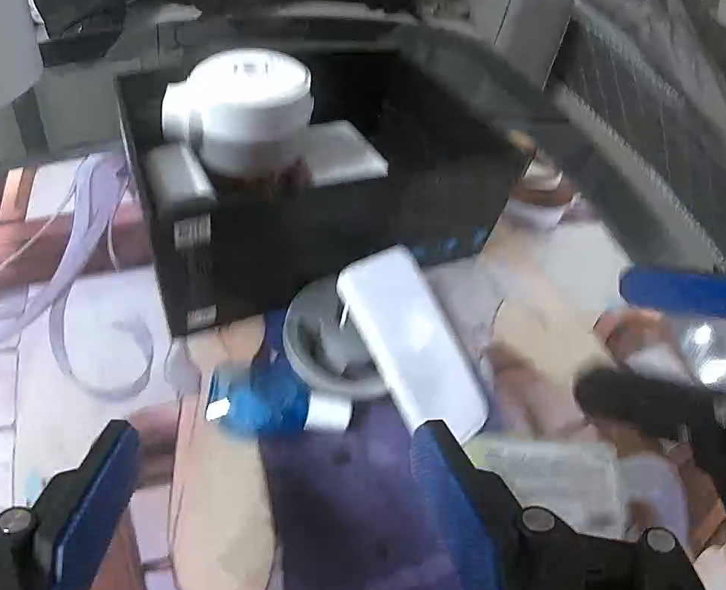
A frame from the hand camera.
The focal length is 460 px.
Based on this photo, what's the distance between the picture mat located at 221,557 and the black open box located at 341,234, in millimeters?
132
Which would the camera see as farther away: the white-lidded jar located at 251,113 or the picture mat located at 221,557?
white-lidded jar
Relative to the camera, is point 220,512 farther off than point 65,278?
No
Estimate the distance between the camera and the grey round dish located at 326,346. Report lengths in millimeters.
185
Report the depth value at the white flat case located at 420,339. Report lengths in millimeters.
182
For this image, determine the depth of the black open box located at 341,234. Report lengths in millimeters.
183
